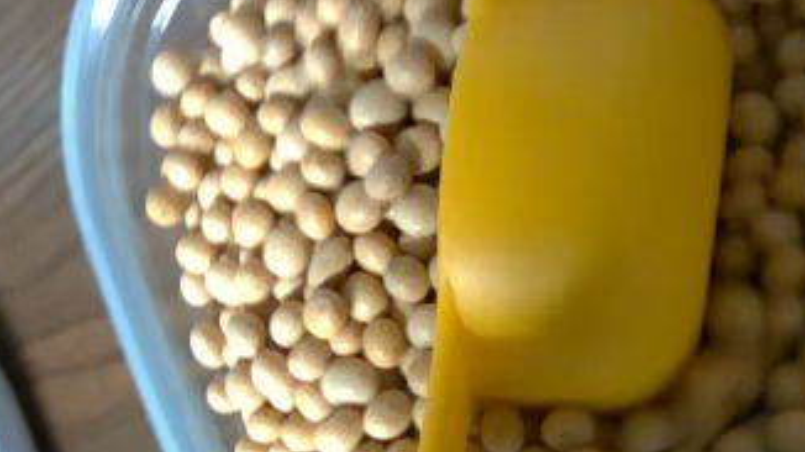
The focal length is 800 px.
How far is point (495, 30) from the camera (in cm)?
9.6
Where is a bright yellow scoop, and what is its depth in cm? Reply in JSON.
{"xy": [588, 104], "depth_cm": 9.2}
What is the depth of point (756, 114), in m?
0.104
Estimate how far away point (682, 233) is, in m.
0.093
